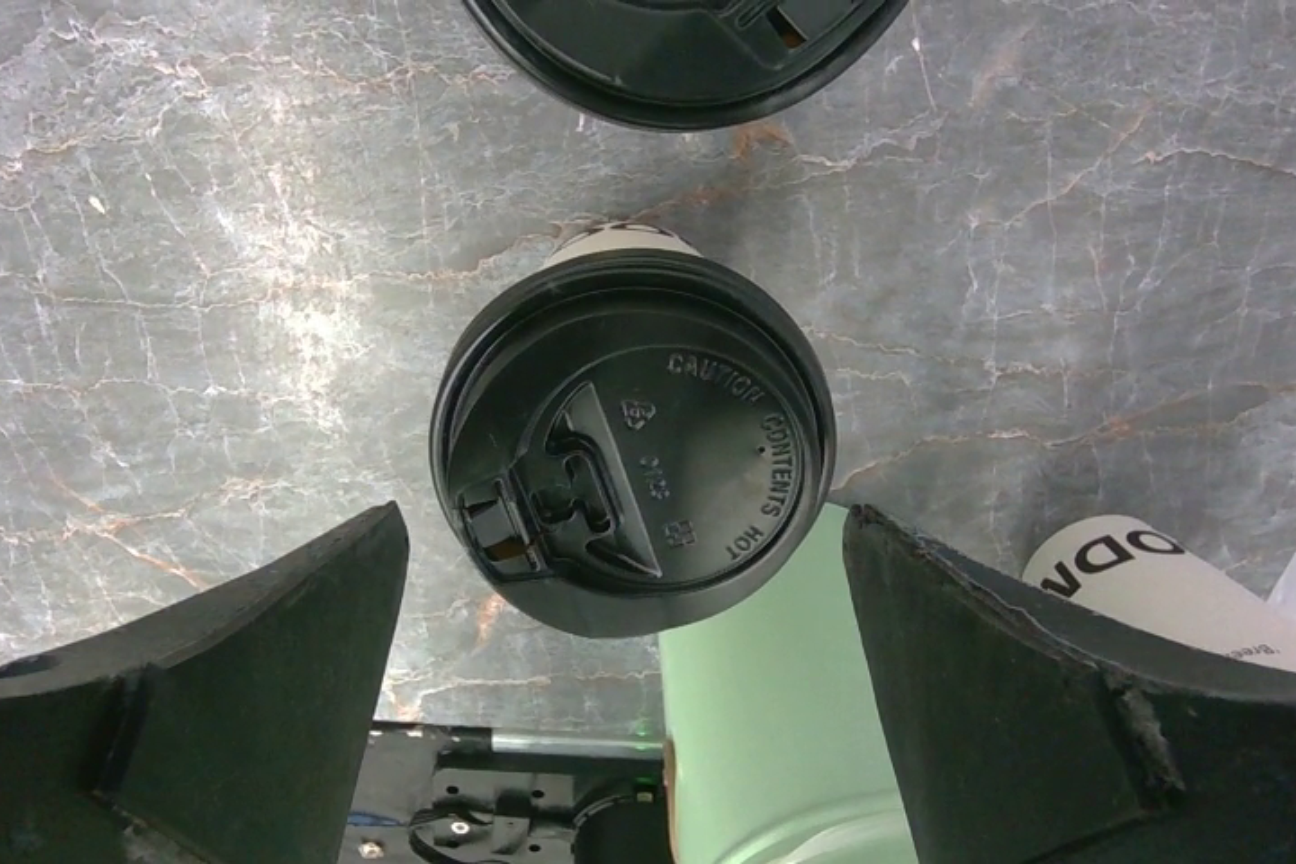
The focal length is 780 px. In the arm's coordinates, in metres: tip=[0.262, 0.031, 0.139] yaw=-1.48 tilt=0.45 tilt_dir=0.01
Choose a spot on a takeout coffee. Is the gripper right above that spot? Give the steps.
Takeout coffee: at (632, 465)
Where the gripper would land: (621, 481)
Error right in the picture ≈ 0.002 m
Error up in the picture ≈ 0.004 m
Picture right, in the arm's axes = (cos(yaw), sin(yaw)) = (cos(-1.48), sin(-1.48)) = (0.091, -0.996)
Picture up, in the arm's axes = (-sin(yaw), cos(yaw)) = (0.996, 0.091)
Move = error right * picture right + error up * picture up = 0.002 * (0.091, -0.996) + 0.004 * (0.996, 0.091) = (0.004, -0.002) m
New position = tip + move = (0.262, 0.031) + (0.004, -0.002) = (0.266, 0.029) m
Distance to move = sqrt(0.004^2 + (-0.002)^2) = 0.004 m
Lined up (within 0.02 m)? 0.004 < 0.02, so yes
